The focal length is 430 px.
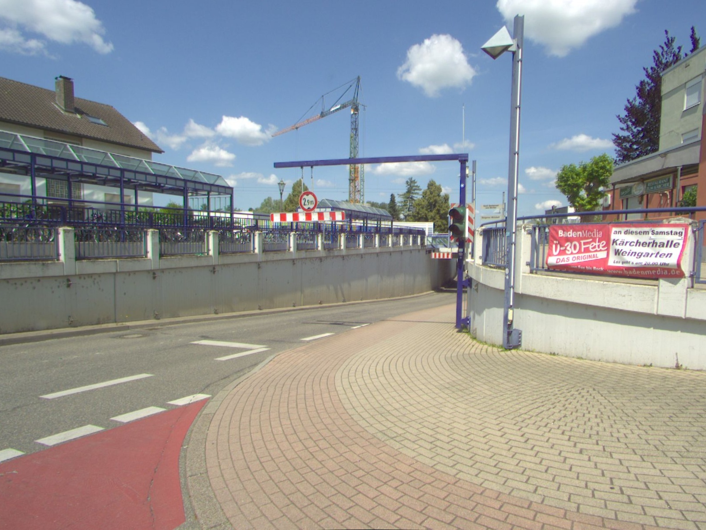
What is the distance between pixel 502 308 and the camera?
8253 millimetres

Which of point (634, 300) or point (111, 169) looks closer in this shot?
point (634, 300)

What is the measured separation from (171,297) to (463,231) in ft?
31.1

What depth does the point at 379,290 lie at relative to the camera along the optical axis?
99.6ft

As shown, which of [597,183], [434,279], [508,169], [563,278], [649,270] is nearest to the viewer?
[649,270]

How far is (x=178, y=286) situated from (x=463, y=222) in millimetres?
9436

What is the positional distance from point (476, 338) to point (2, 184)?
28654mm

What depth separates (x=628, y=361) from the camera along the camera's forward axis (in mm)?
5738

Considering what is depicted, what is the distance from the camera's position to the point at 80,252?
11.8 m

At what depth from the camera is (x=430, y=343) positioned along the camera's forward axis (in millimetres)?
9408

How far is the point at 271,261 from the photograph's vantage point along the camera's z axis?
19.0 metres

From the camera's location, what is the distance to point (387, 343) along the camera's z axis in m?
9.65

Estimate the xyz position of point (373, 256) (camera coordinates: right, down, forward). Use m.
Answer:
(1.42, -0.51, 29.21)

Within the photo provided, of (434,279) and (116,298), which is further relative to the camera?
(434,279)

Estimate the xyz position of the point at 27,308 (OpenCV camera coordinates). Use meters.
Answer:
(-7.71, 1.01, 10.57)

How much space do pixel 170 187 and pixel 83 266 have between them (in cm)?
744

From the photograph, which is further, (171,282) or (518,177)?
(171,282)

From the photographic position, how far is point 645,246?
544cm

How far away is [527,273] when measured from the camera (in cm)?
744

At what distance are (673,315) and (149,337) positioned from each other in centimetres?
1075

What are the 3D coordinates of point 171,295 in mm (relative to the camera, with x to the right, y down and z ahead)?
(-5882, 951, 14306)

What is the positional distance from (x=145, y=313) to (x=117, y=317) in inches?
35.5

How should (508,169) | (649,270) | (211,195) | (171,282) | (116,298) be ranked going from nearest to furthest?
(649,270)
(508,169)
(116,298)
(171,282)
(211,195)
